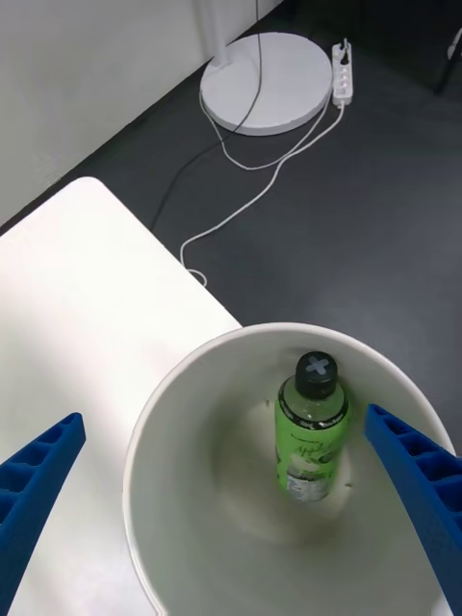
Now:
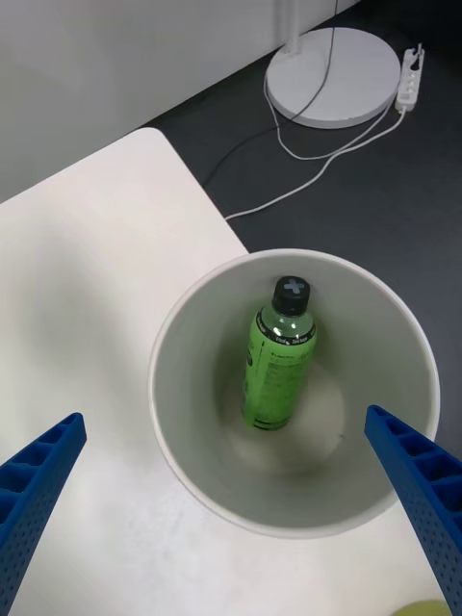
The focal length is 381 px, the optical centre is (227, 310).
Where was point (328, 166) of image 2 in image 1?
[279, 173]
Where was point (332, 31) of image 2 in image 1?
[258, 37]
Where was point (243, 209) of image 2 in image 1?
[202, 230]
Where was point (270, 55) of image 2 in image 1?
[201, 69]
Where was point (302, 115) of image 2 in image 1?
[244, 126]
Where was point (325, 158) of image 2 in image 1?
[275, 164]
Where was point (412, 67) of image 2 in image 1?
[342, 62]
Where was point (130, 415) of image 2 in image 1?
[117, 504]
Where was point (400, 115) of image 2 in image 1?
[340, 110]
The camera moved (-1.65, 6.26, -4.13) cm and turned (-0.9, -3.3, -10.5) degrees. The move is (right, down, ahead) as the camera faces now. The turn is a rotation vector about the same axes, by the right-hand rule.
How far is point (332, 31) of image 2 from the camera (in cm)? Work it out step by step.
Same point in image 1: (258, 37)
Lens distortion: too large to triangulate
Estimated depth ≈ 176.2 cm
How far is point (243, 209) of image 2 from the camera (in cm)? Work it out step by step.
Same point in image 1: (202, 230)
Lens distortion: small
Corrected for the turn = (202, 230) rotated by (0.9, 3.3, 10.5) degrees = (239, 223)
Parallax in y = 223 − 209 = 14 px
Pixels from centre = 223 − 310 = -87 px
Depth = (focal length × move down − pixels from centre × move ahead) / parallax = (381 × 6.26 − (-87) × (-4.13)) / 14 = (2385.06 − 359.31) / 14 = 2025.75 / 14 = 144.7 cm
